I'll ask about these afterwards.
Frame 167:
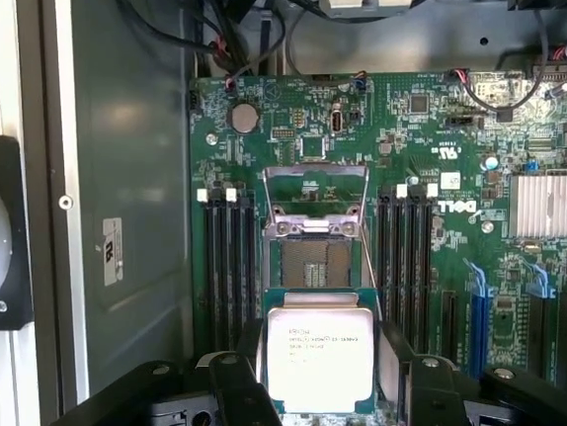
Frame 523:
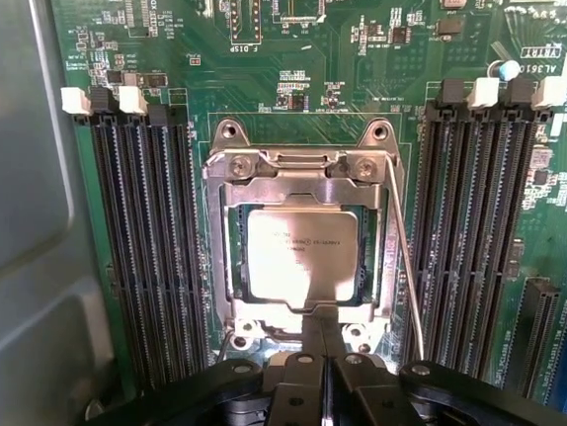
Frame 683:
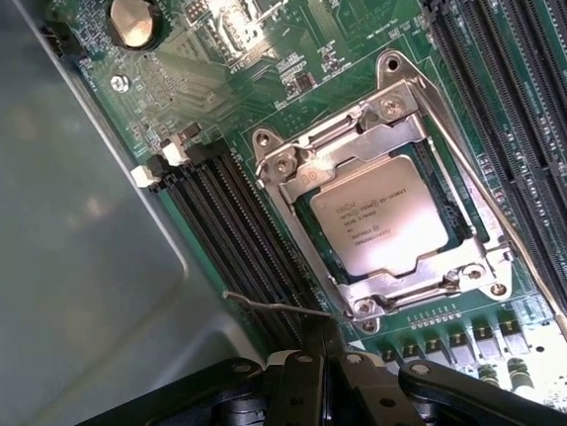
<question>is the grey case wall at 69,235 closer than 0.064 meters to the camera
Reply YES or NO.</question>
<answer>NO</answer>
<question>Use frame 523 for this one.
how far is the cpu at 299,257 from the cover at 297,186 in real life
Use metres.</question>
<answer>0.028</answer>
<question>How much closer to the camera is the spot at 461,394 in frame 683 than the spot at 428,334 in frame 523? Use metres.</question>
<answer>0.074</answer>
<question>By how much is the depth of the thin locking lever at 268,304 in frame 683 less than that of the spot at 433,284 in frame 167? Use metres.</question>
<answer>0.088</answer>
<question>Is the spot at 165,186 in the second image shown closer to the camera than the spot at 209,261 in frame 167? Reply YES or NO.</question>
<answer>YES</answer>
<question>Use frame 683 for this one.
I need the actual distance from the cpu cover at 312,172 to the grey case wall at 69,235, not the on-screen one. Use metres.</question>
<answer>0.094</answer>
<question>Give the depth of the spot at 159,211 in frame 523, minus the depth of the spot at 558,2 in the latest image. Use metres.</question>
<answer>0.048</answer>
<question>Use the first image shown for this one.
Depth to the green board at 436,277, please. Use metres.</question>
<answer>0.274</answer>
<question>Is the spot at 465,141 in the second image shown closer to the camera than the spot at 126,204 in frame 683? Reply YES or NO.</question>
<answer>YES</answer>
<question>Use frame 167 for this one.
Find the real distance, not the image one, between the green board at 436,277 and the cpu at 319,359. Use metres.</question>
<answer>0.167</answer>
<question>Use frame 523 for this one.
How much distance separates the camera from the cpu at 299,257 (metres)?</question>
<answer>0.152</answer>
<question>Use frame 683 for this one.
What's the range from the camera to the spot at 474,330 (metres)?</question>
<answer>0.158</answer>
